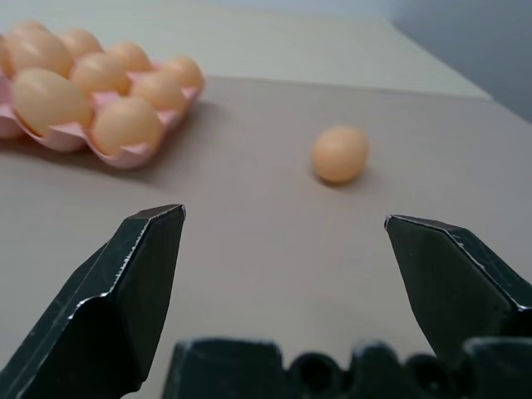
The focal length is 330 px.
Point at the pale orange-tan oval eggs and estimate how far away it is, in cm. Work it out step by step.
Pixel: (340, 154)
Endpoints: (311, 155), (367, 155)
Size in the image = 367 − 311 = 56 px
Physical size ≈ 4.1 cm
Distance from the camera = focal length × physical size ÷ size in the image = 330 × 4.1 ÷ 56 = 24.2 cm
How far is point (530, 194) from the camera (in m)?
0.258
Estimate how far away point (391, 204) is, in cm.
23.2
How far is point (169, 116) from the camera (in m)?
0.241
